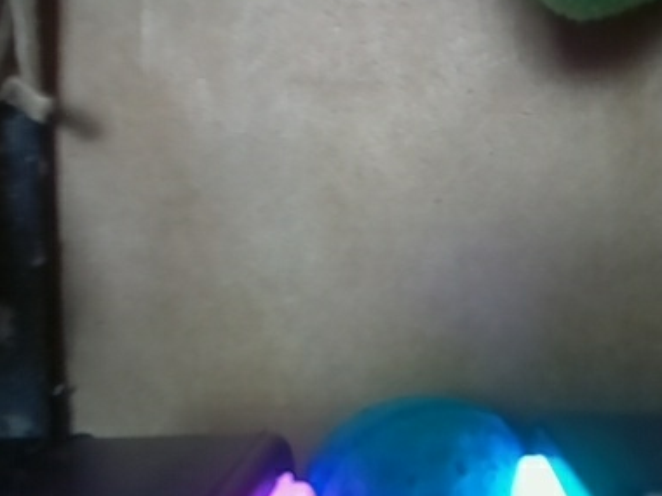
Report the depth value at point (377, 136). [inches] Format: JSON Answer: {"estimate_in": 3}
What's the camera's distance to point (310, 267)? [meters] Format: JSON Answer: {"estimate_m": 0.08}
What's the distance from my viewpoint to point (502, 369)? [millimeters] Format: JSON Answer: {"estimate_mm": 73}
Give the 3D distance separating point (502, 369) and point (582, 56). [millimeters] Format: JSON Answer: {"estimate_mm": 40}
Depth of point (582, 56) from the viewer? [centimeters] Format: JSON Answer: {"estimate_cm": 7}
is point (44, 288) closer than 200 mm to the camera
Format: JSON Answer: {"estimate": true}
